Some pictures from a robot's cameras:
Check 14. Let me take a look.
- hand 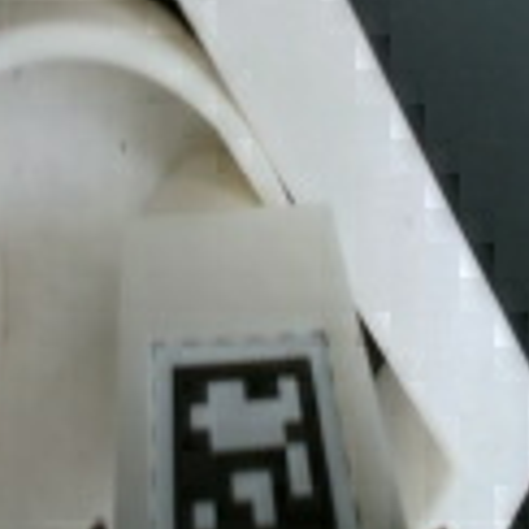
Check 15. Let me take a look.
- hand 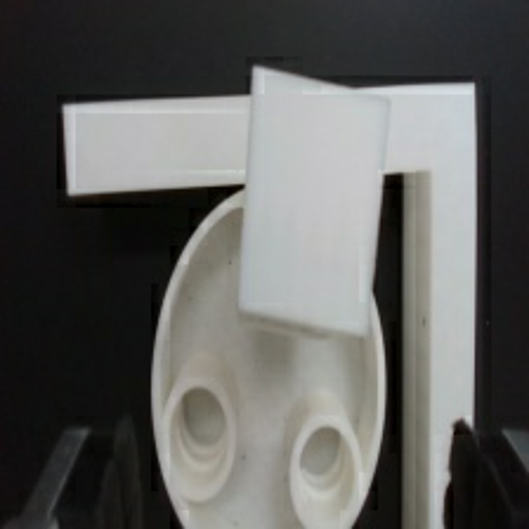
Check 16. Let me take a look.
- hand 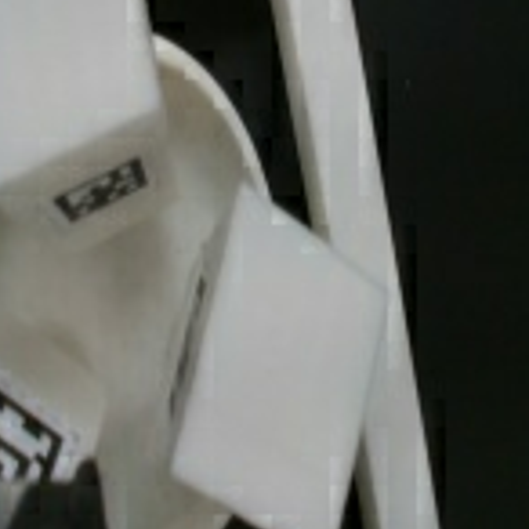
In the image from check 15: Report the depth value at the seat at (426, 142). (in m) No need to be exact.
0.16 metres
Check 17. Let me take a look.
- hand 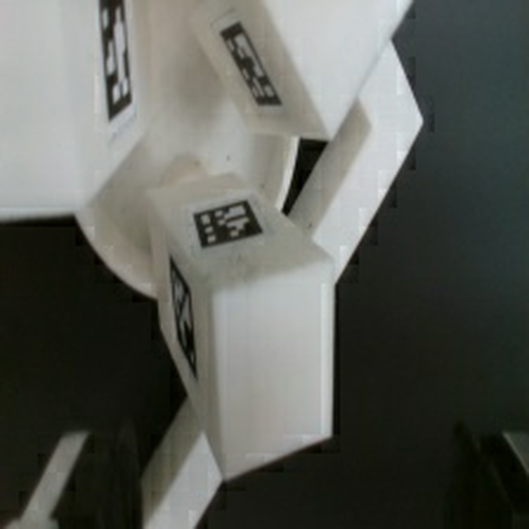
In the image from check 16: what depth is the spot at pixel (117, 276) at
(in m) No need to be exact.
0.20 metres
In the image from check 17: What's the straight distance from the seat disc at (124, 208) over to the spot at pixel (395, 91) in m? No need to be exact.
0.13 metres
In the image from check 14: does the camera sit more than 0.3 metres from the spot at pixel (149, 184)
No
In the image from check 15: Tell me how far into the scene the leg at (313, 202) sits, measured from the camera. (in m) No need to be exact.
0.10 metres
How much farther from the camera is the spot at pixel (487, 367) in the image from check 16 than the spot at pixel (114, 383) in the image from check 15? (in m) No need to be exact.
0.05 metres
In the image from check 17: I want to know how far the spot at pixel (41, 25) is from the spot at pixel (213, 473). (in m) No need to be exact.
0.15 metres
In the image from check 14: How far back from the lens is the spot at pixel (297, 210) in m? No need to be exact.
0.12 metres
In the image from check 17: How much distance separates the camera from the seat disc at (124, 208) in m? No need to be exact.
0.17 metres
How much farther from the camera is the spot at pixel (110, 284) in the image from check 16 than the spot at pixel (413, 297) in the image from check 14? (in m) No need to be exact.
0.06 metres
